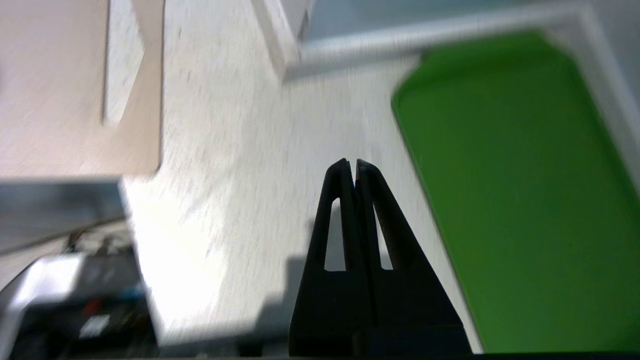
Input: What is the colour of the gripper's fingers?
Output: Black.
Input: Can you see whether the bright green tray at (524, 201) or the point at (292, 260) is farther from the camera?
Output: bright green tray at (524, 201)
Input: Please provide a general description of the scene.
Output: A black gripper with two tapering fingers points over a pale, light-coloured surface. A flat green object lies to the right, a beige board-like item is at the upper left, and part of a white-framed object is visible at the top. The lower left contains a blurred, darker area with indistinct items.
Input: Could you estimate how far the point at (208, 80) is from the camera in cm? Number only.
Output: 33.9
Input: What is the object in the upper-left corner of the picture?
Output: It is a flat, beige, board-like object with a rounded corner and a narrow opening.
